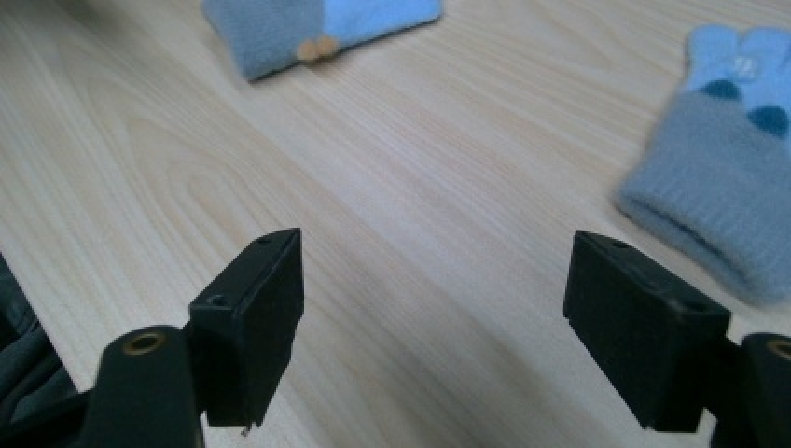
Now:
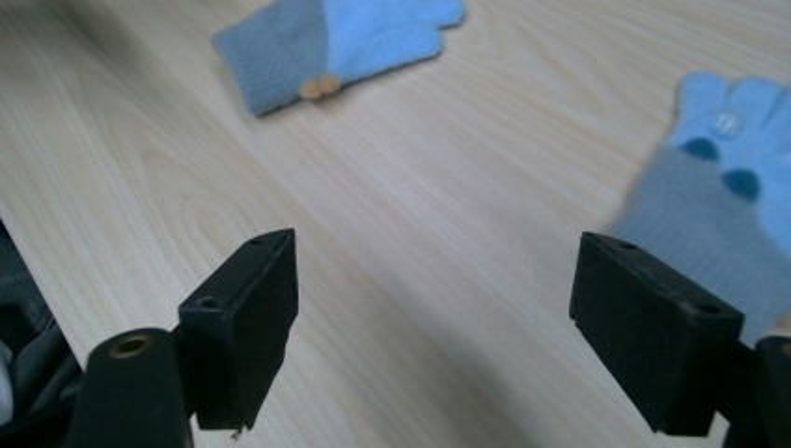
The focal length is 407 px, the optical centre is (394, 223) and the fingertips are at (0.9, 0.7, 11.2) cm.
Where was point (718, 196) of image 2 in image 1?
[744, 134]
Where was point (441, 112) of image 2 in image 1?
[444, 73]
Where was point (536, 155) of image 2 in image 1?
[547, 109]
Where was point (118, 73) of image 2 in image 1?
[101, 46]
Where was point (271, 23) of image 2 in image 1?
out of view
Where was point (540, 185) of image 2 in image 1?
[553, 137]
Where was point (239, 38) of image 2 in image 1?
[231, 2]
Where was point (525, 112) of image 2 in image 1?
[532, 70]
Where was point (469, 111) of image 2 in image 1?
[473, 70]
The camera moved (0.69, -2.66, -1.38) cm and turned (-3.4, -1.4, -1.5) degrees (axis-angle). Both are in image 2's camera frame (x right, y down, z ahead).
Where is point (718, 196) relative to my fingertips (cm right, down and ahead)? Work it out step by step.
Same point in image 1: (744, 134)
Lens distortion: small
Corrected for the turn = (744, 134) rotated by (3.4, 1.4, 1.5) degrees = (770, 116)
Disparity in y = 116 - 196 = -80 px
Pixels from centre = 116 - 223 = -107 px
Depth = (focal length · move down - pixels from centre · move ahead) / disparity = (407 · (-2.66) - (-107) · (-1.38)) / (-80) = (-1082.62 - 147.66) / (-80) = -1230.28 / (-80) = 15.4 cm
Right of the camera ≈ 12.4 cm
Down from the camera ≈ -1.1 cm
Offset = (right, down, depth) - fingertips = (12.4, -1.1, 15.4) - (0.9, 0.7, 11.2) = (11.5, -1.8, 4.2) cm
Would the fingertips close on that exact spot? no
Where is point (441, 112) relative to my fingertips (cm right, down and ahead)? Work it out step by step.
Same point in image 1: (444, 73)
Lens distortion: small
Corrected for the turn = (444, 73) rotated by (3.4, 1.4, 1.5) degrees = (460, 46)
Disparity in y = 46 - 112 = -66 px
Pixels from centre = 46 - 223 = -177 px
Depth = (focal length · move down - pixels from centre · move ahead) / disparity = (407 · (-2.66) - (-177) · (-1.38)) / (-66) = (-1082.62 - 244.26) / (-66) = -1326.88 / (-66) = 20.1 cm
Right of the camera = (x - centre x) · depth / focal length = (441 - 394) · 20.1 / 407 = 2.3 cm
Down from the camera = (y - centre y) · depth / focal length = (112 - 223) · 20.1 / 407 = -5.5 cm
Offset = (right, down, depth) - fingertips = (2.3, -5.5, 20.1) - (0.9, 0.7, 11.2) = (1.4, -6.2, 8.9) cm
Would the fingertips close on that exact spot? no
